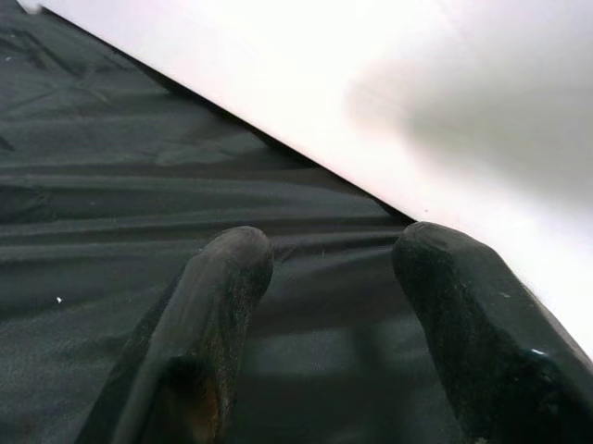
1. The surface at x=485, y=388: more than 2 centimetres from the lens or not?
Yes.
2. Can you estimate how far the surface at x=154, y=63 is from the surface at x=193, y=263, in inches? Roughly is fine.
Around 11 inches.
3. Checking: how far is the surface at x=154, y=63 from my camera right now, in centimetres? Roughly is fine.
Around 30 centimetres.
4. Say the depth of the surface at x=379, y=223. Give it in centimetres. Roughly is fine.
Around 20 centimetres.
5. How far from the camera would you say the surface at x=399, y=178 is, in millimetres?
Around 210 millimetres.
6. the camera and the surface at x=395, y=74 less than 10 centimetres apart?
No.
